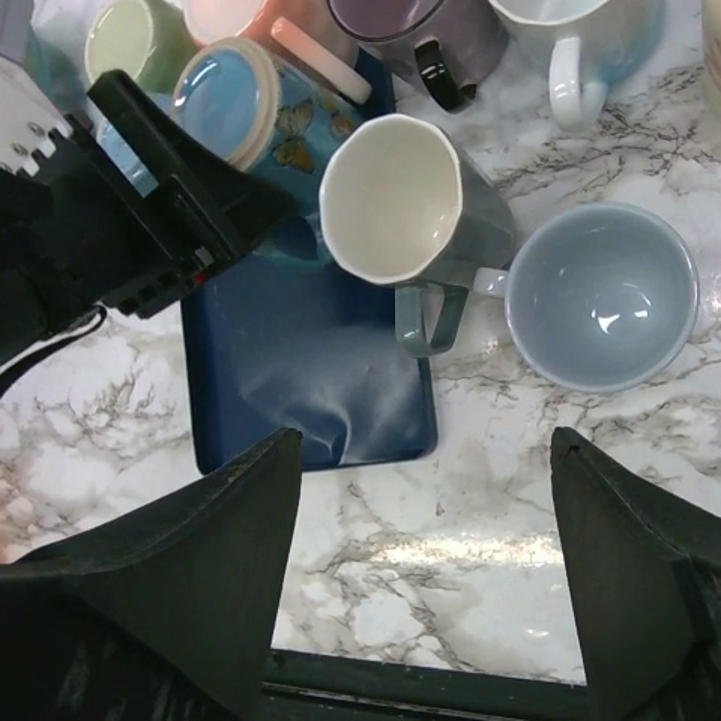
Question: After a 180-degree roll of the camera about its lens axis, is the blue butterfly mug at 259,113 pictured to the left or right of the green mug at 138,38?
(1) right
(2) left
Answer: (2)

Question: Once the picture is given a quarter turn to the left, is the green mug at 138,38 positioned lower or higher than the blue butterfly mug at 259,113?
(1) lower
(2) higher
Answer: (1)

